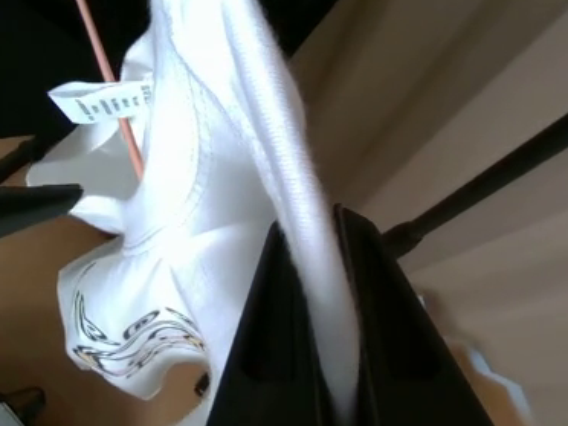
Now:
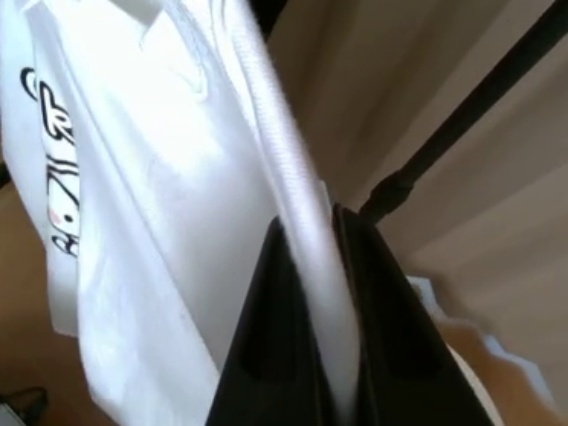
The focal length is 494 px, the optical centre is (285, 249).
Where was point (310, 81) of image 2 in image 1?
[322, 99]
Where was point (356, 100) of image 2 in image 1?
[367, 121]
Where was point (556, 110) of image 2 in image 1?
[563, 155]
